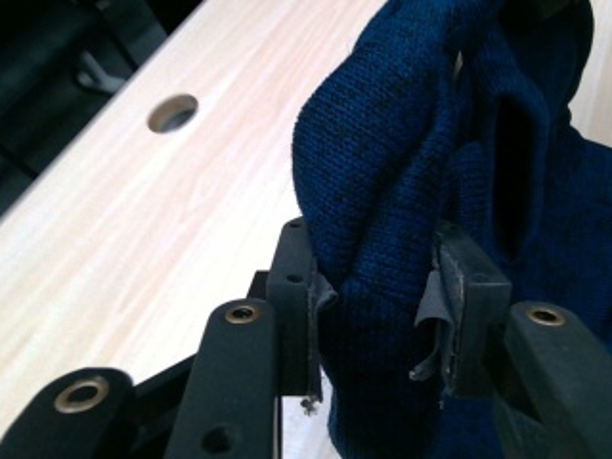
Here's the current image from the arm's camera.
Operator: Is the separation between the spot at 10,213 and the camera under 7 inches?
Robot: no
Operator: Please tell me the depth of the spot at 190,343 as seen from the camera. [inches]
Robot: 10.1 inches
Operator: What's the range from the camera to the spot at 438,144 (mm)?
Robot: 85 millimetres
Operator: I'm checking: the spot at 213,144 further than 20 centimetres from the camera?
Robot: yes
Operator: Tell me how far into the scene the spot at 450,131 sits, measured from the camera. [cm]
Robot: 8.6 centimetres
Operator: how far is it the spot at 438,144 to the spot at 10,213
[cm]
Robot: 40.5 centimetres
